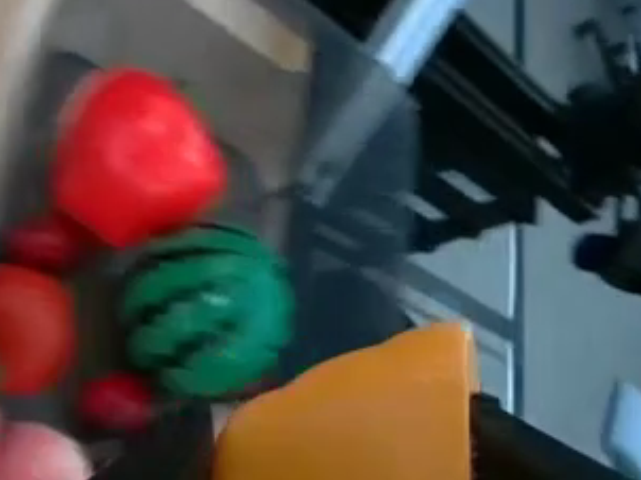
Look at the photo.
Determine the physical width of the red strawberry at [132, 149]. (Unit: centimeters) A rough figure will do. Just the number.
6
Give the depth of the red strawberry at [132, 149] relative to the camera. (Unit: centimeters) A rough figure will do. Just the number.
22
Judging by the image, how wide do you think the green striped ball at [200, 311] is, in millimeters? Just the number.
60
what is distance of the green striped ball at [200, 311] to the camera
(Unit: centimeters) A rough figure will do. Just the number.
22
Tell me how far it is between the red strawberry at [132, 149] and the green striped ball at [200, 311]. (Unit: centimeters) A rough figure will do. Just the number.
6
